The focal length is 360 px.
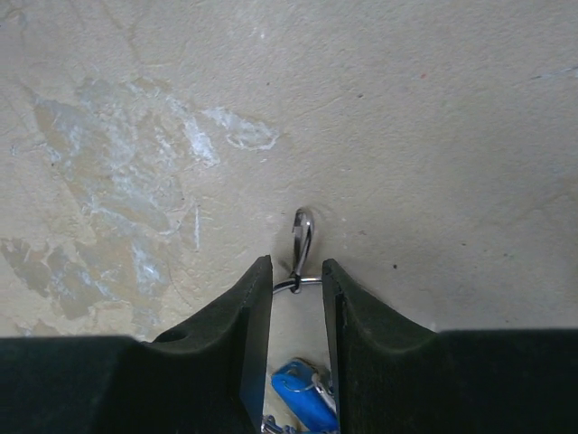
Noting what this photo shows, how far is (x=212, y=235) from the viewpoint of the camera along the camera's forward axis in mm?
163

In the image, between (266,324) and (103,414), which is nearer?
(103,414)

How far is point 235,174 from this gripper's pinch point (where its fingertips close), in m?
0.043

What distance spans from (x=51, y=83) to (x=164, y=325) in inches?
5.00

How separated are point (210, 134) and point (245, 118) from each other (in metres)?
0.017

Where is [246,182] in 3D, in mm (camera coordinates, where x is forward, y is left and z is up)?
(151, 21, 17)

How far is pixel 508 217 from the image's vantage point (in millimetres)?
133

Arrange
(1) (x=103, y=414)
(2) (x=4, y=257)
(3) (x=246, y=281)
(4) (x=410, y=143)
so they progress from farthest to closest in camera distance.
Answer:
1. (2) (x=4, y=257)
2. (4) (x=410, y=143)
3. (3) (x=246, y=281)
4. (1) (x=103, y=414)

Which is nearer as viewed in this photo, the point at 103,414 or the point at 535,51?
the point at 103,414

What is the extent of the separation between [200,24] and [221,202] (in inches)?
2.78

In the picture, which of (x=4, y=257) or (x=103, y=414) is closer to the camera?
(x=103, y=414)

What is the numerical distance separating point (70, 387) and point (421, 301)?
0.143m

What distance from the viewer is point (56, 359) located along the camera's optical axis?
1.27 inches

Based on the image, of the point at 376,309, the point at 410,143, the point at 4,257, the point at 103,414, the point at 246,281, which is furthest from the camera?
the point at 4,257

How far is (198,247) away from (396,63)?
0.114 meters

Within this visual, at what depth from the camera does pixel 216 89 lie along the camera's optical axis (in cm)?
14.1

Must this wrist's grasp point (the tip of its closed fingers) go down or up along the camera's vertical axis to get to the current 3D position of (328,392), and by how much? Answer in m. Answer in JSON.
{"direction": "down", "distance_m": 0.068}

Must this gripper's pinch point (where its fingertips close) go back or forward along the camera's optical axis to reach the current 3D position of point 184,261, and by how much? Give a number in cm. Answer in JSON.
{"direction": "forward", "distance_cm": 2.1}

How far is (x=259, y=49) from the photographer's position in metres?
0.133

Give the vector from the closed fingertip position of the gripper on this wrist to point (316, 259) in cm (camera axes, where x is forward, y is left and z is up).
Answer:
(0.6, -1.1, 0.0)

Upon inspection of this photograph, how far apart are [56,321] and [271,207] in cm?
15.2

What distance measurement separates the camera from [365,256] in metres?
0.151

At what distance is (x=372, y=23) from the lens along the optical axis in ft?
0.401

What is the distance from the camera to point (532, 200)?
130 millimetres

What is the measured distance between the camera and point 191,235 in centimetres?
16.5

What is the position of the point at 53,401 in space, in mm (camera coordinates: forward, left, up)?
(30, 21, -15)

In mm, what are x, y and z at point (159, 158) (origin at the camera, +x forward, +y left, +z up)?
(156, 60, 28)
